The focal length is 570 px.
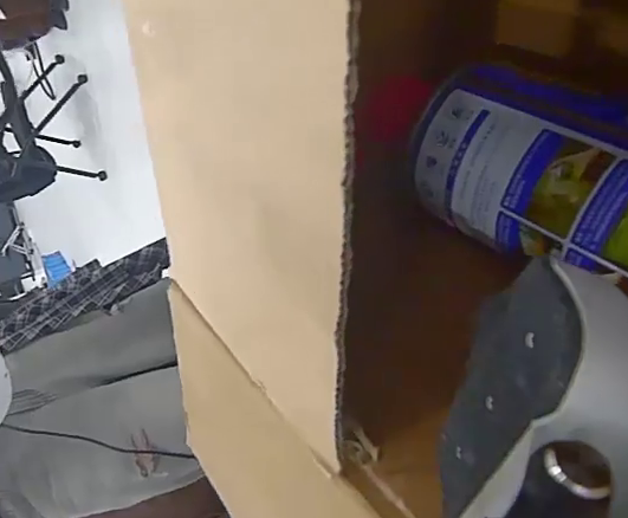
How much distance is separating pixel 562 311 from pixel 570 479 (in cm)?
2.6

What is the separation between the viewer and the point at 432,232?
253 mm

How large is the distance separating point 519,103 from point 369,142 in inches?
3.11

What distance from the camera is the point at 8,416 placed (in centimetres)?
78.7

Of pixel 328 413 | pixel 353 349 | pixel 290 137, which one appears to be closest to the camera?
pixel 290 137

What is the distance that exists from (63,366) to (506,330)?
874 millimetres

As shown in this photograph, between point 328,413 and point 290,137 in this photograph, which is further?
point 328,413

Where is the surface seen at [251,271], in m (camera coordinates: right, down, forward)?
(-0.019, 0.005, 0.161)

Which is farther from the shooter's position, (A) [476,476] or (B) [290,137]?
(B) [290,137]

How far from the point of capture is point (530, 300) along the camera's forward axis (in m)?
0.098

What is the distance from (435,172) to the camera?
0.222 meters

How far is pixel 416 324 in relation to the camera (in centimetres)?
21.2

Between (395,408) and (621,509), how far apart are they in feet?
0.341

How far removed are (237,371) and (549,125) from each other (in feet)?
0.436

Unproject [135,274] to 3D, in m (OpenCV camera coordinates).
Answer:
(-0.325, 0.035, 0.979)

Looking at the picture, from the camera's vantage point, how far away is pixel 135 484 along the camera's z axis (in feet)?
2.628

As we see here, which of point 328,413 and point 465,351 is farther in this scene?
point 465,351

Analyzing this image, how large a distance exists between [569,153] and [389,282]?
0.078 metres

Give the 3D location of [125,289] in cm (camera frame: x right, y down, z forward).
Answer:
(-32.9, 5.8, 94.0)

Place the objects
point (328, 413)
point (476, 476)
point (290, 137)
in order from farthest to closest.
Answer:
point (328, 413) → point (290, 137) → point (476, 476)

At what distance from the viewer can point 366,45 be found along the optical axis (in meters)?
0.239

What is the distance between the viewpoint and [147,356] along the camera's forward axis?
903 millimetres

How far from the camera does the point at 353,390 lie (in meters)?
0.187
